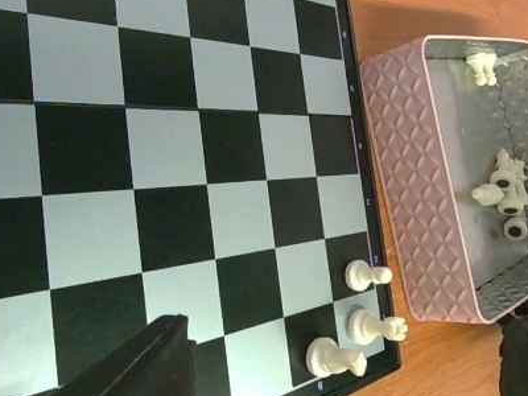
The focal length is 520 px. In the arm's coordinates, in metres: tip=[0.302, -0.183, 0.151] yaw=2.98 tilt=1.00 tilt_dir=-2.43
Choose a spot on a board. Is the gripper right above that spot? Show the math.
Board: pixel (144, 136)
Going straight down, the gripper lands at: (100, 327)
Gap right in the picture ~ 0.008 m
Gap up in the picture ~ 0.071 m
Picture right, in the arm's axes = (cos(yaw), sin(yaw)) = (cos(2.98), sin(2.98)) = (-0.987, 0.161)
Picture up, in the arm's axes = (-sin(yaw), cos(yaw)) = (-0.161, -0.987)
Move = gap right * picture right + gap up * picture up = 0.008 * (-0.987, 0.161) + 0.071 * (-0.161, -0.987) = (-0.019, -0.069) m
New position = tip + move = (0.302, -0.183) + (-0.019, -0.069) = (0.283, -0.252) m
Length of the move = sqrt((-0.019)**2 + (-0.069)**2) = 0.072 m
Lined up (within 0.02 m)? 0.072 >= 0.02, so no
